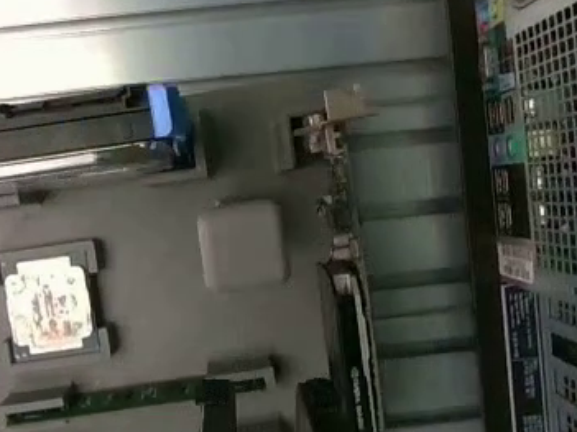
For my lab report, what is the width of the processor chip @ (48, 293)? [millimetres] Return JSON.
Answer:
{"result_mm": 44}
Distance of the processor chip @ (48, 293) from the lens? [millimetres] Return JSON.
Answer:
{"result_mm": 342}
